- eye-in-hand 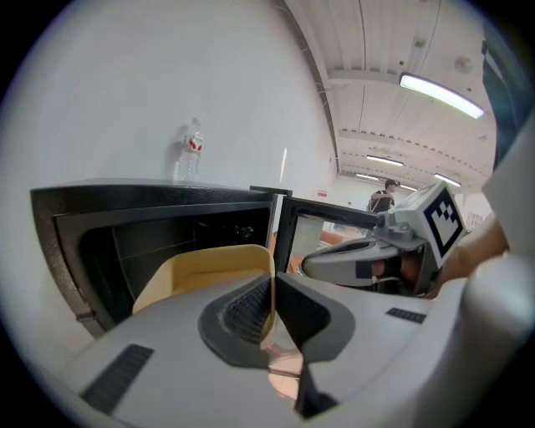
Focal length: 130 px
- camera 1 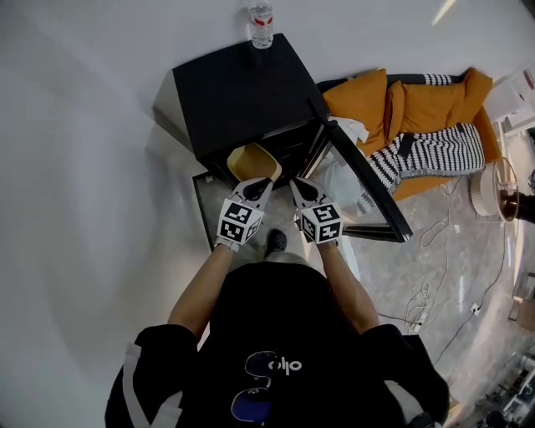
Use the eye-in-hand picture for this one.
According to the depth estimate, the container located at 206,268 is 5.9 inches from the camera.
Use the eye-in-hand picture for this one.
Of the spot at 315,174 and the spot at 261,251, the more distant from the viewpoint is the spot at 315,174.
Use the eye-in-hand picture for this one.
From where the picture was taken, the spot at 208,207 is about 5.9 inches away.
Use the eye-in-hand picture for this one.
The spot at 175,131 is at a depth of 13.0 inches.
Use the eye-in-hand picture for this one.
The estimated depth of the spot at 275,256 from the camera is 12.0 inches.
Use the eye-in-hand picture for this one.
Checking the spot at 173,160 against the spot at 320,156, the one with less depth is the spot at 173,160.
